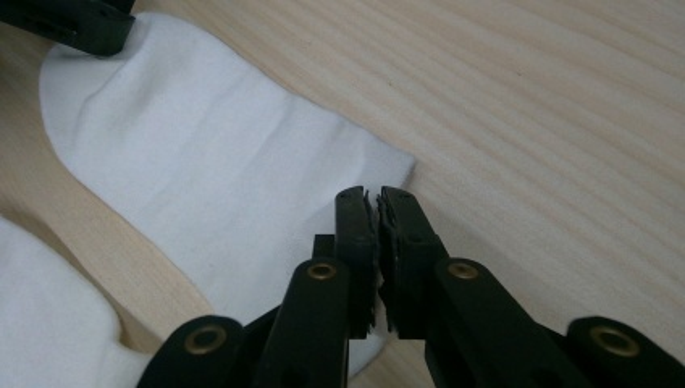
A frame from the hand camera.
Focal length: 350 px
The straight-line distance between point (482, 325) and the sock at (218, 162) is 12 centimetres.
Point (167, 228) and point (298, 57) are 9 centimetres apart.
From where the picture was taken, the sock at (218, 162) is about 14 centimetres away.
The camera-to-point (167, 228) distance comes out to 14 centimetres.
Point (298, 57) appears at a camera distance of 15 centimetres.
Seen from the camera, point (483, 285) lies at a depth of 6 centimetres.
